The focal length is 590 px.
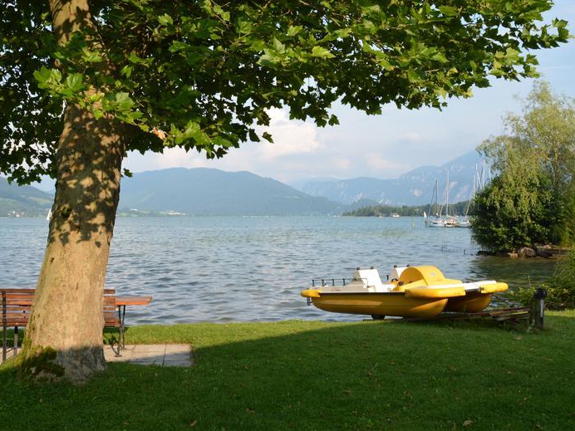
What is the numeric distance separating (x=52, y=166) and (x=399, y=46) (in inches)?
299

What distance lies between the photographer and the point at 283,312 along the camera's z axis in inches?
919

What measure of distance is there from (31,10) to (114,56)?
4045mm

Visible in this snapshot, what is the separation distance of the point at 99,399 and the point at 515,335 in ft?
28.1

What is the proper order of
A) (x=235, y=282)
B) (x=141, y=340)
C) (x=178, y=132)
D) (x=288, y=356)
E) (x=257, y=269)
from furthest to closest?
(x=257, y=269), (x=235, y=282), (x=141, y=340), (x=288, y=356), (x=178, y=132)

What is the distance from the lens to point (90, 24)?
809 centimetres

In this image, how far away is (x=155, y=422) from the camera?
21.9ft

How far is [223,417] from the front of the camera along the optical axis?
6.91m

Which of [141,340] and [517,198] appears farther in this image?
[517,198]

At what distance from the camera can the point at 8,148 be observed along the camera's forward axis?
10.9 meters

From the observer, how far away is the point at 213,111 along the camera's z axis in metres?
9.21

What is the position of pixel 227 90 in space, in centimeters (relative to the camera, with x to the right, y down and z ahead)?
(-86, -179, 842)

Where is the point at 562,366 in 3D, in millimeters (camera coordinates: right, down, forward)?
(4256, 2342, 9352)

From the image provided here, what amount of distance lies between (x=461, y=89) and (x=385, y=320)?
9625mm

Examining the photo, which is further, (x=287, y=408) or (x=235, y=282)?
(x=235, y=282)

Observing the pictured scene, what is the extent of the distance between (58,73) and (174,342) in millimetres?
7299

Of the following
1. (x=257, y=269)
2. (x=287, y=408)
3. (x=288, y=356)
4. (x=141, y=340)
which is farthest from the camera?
(x=257, y=269)

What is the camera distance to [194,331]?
13.0 metres

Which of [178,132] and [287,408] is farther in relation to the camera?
[287,408]

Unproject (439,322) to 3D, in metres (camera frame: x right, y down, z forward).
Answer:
(3.73, 2.64, 14.78)

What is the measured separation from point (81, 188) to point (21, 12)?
3796 mm

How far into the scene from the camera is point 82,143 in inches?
315

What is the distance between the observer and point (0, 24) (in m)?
9.70
